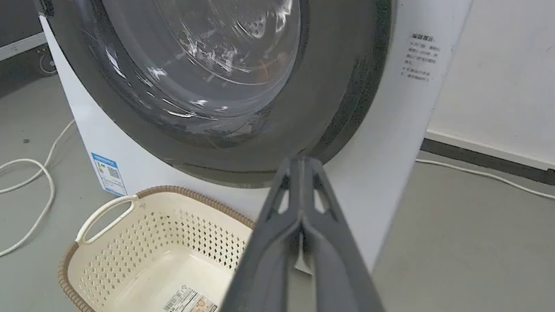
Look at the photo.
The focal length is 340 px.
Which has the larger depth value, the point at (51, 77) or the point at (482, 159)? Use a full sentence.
Of the two, the point at (51, 77) and the point at (482, 159), the farther is the point at (51, 77).

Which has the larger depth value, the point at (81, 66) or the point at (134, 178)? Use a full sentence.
Of the two, the point at (81, 66) and the point at (134, 178), the farther is the point at (134, 178).

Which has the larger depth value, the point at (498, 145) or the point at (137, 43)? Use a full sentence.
Of the two, the point at (498, 145) and the point at (137, 43), the farther is the point at (498, 145).

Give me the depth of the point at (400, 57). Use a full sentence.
The point at (400, 57) is at a depth of 33.5 cm.

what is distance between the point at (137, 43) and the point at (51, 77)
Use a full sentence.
A straight line from the point at (137, 43) to the point at (51, 77) would be 100.6 cm long.

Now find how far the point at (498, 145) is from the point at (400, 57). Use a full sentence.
The 3D distance between the point at (400, 57) and the point at (498, 145) comes to 71.5 cm.

